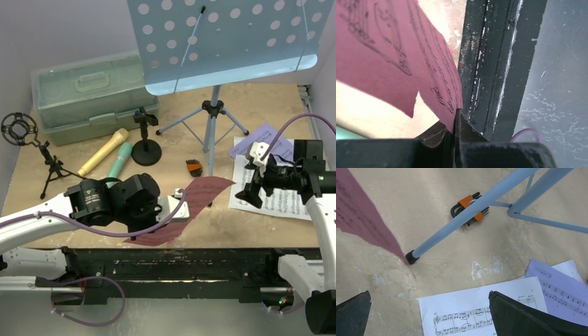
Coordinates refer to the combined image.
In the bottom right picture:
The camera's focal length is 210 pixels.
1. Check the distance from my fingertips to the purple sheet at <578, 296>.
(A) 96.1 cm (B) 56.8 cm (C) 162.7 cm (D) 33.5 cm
(D) 33.5 cm
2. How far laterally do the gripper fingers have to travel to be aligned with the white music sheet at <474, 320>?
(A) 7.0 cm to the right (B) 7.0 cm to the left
(A) 7.0 cm to the right
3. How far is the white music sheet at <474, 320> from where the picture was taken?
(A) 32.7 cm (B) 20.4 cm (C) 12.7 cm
(A) 32.7 cm
